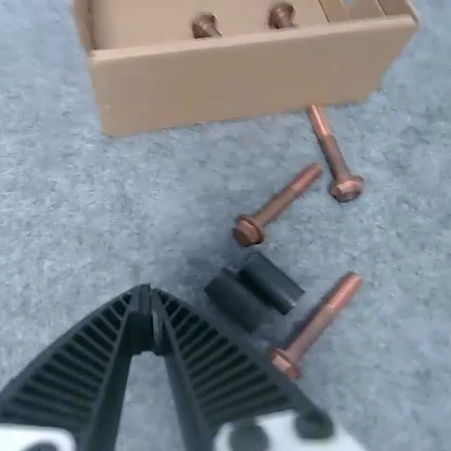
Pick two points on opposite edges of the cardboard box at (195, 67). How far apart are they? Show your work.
Actual size ≈ 18.6 cm
Edge pixels: (89, 67), (387, 67)
Size in pixels = 387 - 89 = 298 px
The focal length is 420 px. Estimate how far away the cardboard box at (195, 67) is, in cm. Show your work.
Depth = focal length · actual size / size in pixels = 420 · 18.6 / 298 = 26.2 cm
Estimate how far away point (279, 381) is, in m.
0.088
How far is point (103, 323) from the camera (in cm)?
11.3
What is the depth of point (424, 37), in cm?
33.3
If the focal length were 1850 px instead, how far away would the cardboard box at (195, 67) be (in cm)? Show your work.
Depth = focal length · actual size / size in pixels = 1850 · 18.6 / 298 = 115.5 cm
